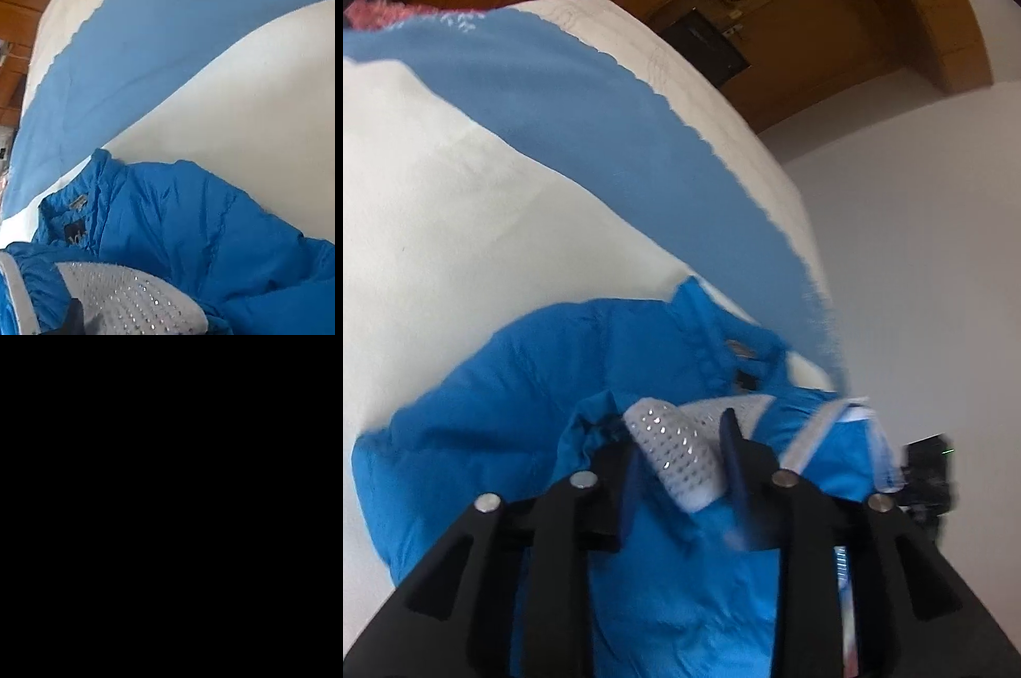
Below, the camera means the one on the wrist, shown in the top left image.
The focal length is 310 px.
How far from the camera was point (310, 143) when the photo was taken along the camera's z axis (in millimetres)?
157

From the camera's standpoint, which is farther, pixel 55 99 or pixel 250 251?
pixel 55 99

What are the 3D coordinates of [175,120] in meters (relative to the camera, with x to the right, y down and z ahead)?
(0.007, -0.039, 0.253)

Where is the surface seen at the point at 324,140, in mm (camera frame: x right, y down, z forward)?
(86, -18, 151)

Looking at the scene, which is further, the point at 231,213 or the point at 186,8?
the point at 186,8

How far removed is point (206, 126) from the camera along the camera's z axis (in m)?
0.22

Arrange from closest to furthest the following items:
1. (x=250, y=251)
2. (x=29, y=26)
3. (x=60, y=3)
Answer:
(x=250, y=251)
(x=60, y=3)
(x=29, y=26)

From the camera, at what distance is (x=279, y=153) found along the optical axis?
172 mm

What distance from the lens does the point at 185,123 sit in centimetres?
24.2

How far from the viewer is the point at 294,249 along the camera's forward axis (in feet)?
0.45

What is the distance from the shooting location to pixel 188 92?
247mm

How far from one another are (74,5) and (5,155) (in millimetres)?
2465

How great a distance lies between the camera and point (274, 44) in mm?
187

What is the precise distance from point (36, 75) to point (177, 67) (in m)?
0.59

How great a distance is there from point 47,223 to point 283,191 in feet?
1.00

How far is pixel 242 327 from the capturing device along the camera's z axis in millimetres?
119

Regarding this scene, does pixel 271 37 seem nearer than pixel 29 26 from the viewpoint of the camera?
Yes

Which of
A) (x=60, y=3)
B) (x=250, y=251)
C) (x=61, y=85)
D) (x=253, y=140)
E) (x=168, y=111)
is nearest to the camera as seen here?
(x=250, y=251)

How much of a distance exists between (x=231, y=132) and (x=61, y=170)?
0.993ft

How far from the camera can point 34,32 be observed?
2.00 metres

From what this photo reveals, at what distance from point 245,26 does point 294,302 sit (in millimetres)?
194

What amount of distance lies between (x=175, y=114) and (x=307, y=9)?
139 mm

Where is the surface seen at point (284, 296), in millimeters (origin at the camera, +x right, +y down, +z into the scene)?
(51, 51, 113)
